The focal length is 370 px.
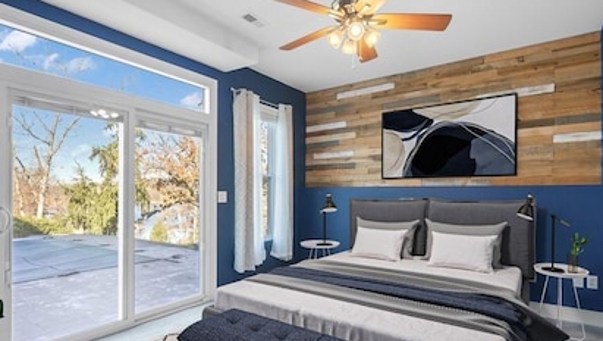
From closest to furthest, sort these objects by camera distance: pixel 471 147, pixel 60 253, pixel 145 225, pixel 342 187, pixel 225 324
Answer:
1. pixel 225 324
2. pixel 60 253
3. pixel 145 225
4. pixel 471 147
5. pixel 342 187

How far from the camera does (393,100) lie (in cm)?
466

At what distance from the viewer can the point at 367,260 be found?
3.50m

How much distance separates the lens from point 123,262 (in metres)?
3.17

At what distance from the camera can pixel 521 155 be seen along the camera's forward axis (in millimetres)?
3830

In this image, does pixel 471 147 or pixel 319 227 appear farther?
pixel 319 227

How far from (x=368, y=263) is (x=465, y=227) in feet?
3.36

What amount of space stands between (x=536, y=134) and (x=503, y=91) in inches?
21.5

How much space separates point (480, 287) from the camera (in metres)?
2.54

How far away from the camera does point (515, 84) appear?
12.8 feet

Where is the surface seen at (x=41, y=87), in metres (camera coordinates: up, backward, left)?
(0.59, -2.71, 1.89)

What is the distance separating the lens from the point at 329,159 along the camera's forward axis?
519 cm

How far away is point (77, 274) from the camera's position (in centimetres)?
300

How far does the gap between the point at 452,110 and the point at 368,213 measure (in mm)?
1474

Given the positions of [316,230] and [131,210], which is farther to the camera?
[316,230]

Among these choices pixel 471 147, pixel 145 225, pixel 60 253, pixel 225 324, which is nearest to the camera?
pixel 225 324

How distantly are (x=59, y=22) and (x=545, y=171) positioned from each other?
14.5 ft

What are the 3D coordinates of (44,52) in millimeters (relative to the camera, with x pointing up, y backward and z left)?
(871, -2809, 1918)

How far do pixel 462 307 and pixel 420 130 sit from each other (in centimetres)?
267

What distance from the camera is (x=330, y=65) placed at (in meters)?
4.40

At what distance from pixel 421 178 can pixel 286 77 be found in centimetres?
209

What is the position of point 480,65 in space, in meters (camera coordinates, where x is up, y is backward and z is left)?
(1.10, -4.11, -1.90)

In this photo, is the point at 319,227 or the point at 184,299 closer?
the point at 184,299
